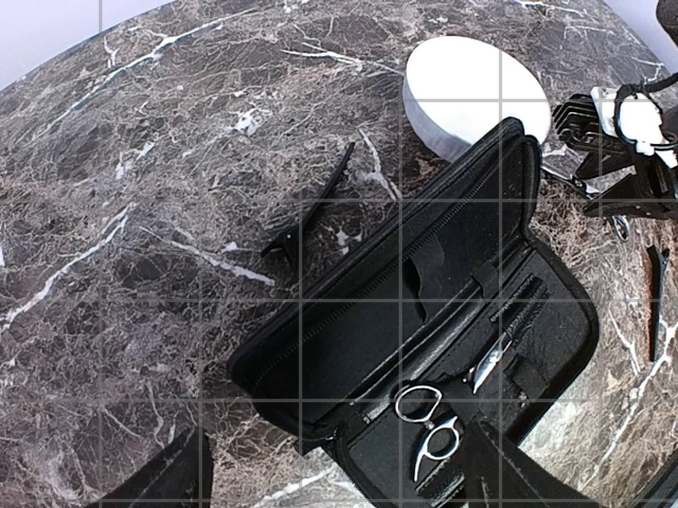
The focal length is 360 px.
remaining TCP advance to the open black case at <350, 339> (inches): 3.5
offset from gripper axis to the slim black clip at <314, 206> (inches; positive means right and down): (-0.6, -0.6)
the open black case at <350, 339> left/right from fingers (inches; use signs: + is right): 0.3
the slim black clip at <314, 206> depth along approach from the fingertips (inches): 7.2
